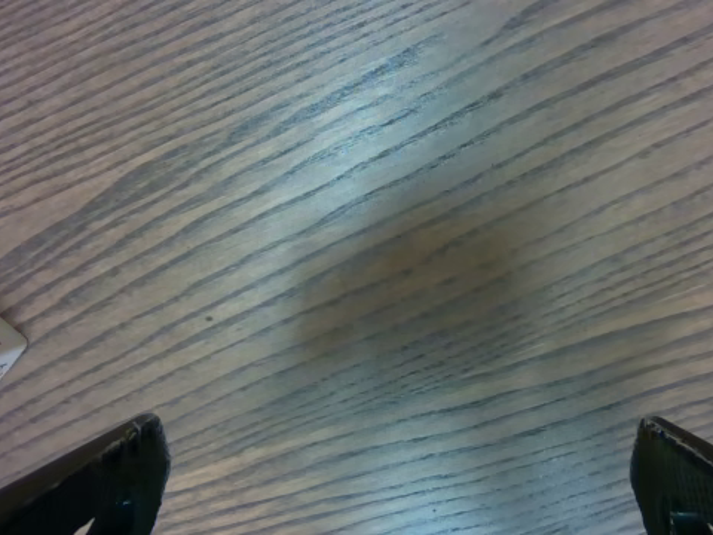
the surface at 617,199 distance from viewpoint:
17cm.
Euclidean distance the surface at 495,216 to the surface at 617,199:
4cm.
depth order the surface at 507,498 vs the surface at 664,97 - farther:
The surface at 507,498.
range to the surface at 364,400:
19cm.
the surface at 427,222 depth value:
18cm.
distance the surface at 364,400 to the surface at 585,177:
12cm.
